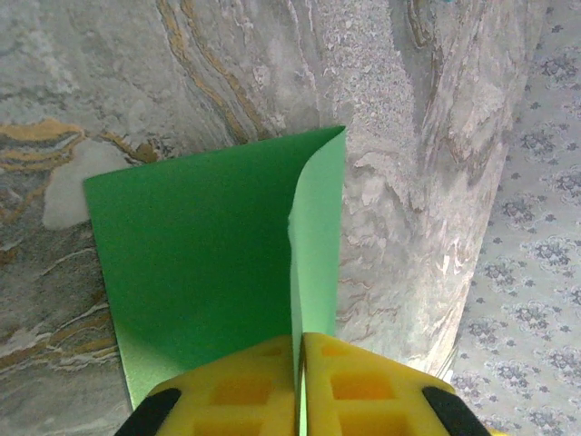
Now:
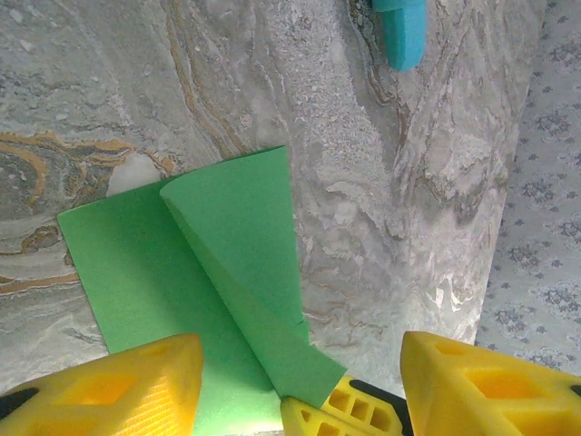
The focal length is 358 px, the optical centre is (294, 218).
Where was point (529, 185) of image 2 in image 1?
[529, 136]
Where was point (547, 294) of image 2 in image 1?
[539, 249]
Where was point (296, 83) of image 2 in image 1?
[327, 15]
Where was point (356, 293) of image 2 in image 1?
[376, 280]
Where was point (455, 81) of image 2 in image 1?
[486, 17]
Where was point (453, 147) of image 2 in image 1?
[475, 99]
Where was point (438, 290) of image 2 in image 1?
[446, 257]
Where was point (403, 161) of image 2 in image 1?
[431, 120]
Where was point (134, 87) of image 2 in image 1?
[74, 17]
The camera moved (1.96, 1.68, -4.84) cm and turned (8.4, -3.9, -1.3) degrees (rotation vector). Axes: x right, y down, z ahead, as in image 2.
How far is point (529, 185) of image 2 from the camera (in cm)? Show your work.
Match in image 1: (529, 136)
Lens distortion: small
With the camera's turn undone = (529, 136) rotated by (-8.4, 3.9, 1.3) degrees = (561, 193)
Disparity in x = 561 - 529 = 32 px
Pixels from centre = 561 - 294 = 267 px
Depth = (focal length * move right - pixels from centre * move ahead) / disparity = (358 * 1.96 - 267 * (-4.84)) / 32 = (701.68 - (-1292.28)) / 32 = 1993.96 / 32 = 62.3 cm
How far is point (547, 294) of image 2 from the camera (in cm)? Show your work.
Match in image 1: (539, 249)
Lens distortion: small
With the camera's turn undone = (539, 249) rotated by (-8.4, 3.9, 1.3) degrees = (582, 312)
Disparity in x = 582 - 547 = 35 px
Pixels from centre = 582 - 294 = 288 px
Depth = (focal length * move right - pixels from centre * move ahead) / disparity = (358 * 1.96 - 288 * (-4.84)) / 35 = (701.68 - (-1393.92)) / 35 = 2095.6 / 35 = 59.9 cm
